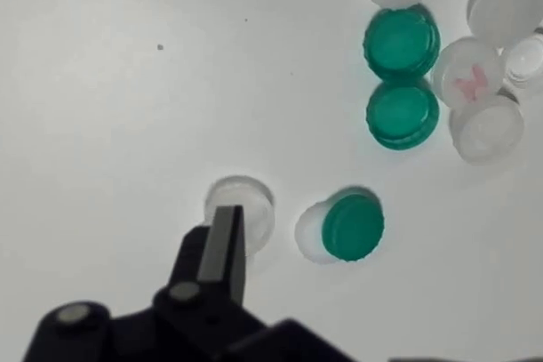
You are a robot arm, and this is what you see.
**Question:** Viewed upside down, would the green disc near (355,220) look higher in the photo than the green cap near (402,35)?
A. yes
B. no
**Answer:** A. yes

**Question:** Facing the lens head-on, would the green disc be off to your right or left?
A. right
B. left
**Answer:** B. left

